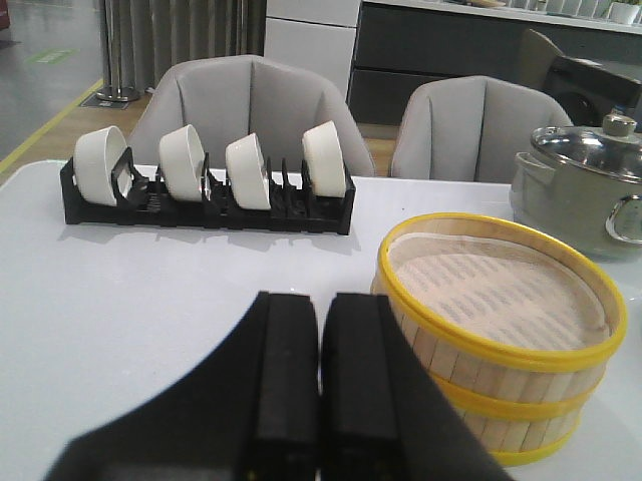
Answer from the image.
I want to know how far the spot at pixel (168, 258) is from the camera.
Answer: roughly 644 mm
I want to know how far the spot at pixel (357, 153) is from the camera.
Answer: roughly 984 mm
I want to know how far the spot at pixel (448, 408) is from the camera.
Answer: roughly 78 mm
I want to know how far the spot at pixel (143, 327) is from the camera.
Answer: roughly 523 mm
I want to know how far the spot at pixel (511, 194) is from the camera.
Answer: roughly 842 mm
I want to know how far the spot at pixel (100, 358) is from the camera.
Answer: roughly 479 mm
